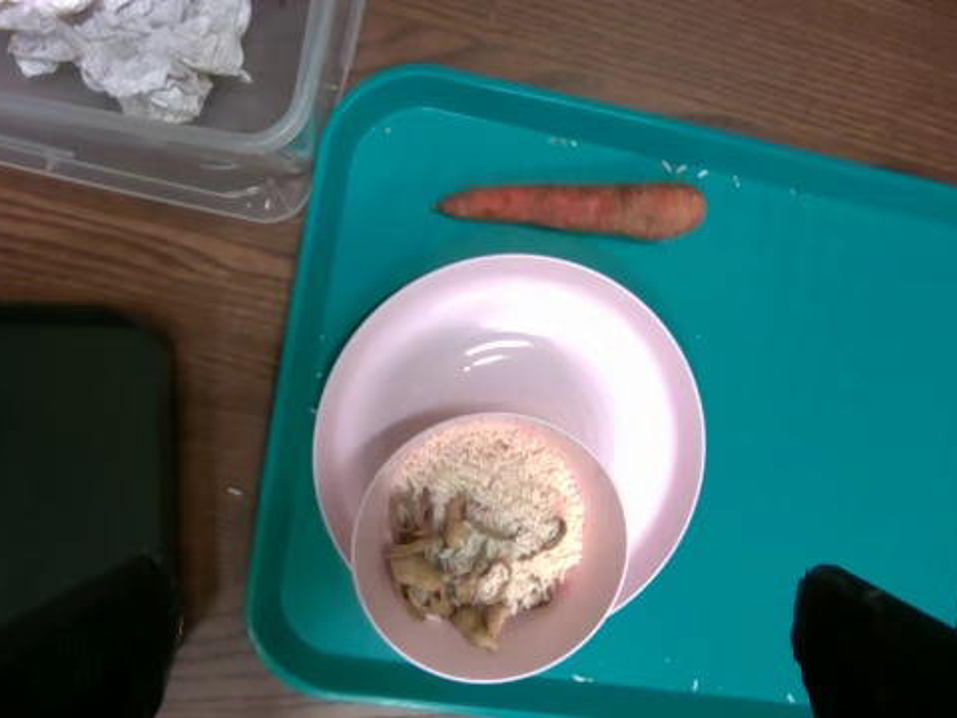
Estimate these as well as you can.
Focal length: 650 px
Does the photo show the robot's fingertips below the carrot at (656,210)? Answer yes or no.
Yes.
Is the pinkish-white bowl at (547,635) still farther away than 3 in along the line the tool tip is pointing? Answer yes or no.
Yes
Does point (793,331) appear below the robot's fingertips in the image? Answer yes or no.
No.
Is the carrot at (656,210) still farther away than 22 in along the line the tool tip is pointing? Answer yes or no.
No
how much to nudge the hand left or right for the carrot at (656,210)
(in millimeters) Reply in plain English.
Measured left/right from the fingertips, the carrot at (656,210) sits 77 mm right.
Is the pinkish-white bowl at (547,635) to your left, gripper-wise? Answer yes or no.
No
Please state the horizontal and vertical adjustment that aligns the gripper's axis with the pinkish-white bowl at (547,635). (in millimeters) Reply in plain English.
In the end effector's frame, pointing the fingers straight at the pinkish-white bowl at (547,635) calls for a shift of 28 mm right and 176 mm down.
